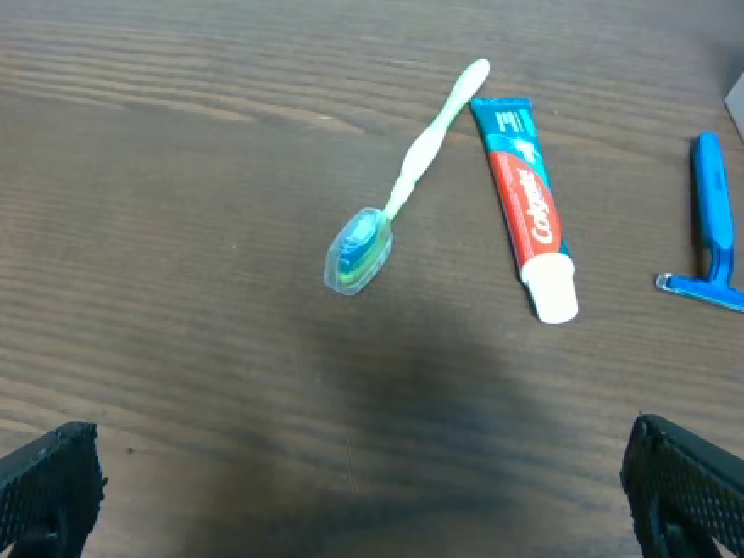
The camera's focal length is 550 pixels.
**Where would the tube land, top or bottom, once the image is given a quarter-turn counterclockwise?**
top

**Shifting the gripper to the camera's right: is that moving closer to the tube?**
yes

